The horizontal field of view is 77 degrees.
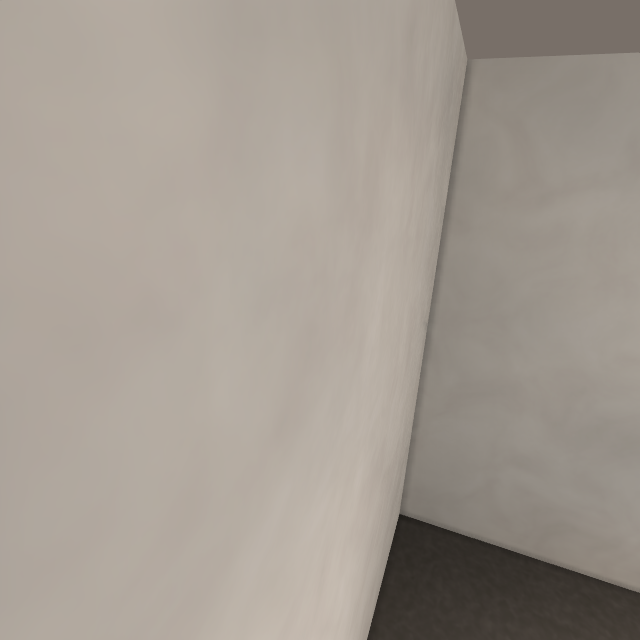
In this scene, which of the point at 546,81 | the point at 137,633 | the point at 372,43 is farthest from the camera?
the point at 546,81

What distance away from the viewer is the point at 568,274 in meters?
1.845

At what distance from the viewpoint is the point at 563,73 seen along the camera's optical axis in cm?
161.2

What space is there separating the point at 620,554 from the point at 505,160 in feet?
7.243

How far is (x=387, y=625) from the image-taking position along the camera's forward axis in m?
2.039

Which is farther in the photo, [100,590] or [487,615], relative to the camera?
[487,615]

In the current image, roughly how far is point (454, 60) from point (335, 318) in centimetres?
120.3

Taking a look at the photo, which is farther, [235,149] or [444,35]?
[444,35]

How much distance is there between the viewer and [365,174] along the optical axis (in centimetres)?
57.7

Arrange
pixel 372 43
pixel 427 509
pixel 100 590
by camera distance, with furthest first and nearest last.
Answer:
pixel 427 509, pixel 372 43, pixel 100 590

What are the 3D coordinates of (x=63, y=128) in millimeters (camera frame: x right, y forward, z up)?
(-104, 163, 78)

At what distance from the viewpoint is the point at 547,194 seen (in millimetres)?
1770

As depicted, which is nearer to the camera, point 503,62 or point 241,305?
point 241,305

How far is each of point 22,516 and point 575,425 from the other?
7.943 feet

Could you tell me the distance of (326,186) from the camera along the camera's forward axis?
44.3cm

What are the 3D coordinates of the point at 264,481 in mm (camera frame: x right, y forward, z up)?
(-58, 422, -170)

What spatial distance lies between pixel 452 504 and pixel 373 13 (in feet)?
8.661

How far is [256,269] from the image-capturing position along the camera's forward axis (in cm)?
33.0

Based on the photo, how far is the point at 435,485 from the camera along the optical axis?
250.4 cm

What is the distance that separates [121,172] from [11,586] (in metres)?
0.192

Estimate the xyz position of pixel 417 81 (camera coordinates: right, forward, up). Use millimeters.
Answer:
(197, 810, 481)

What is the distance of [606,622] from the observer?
2092 mm

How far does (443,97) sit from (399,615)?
7.790 feet
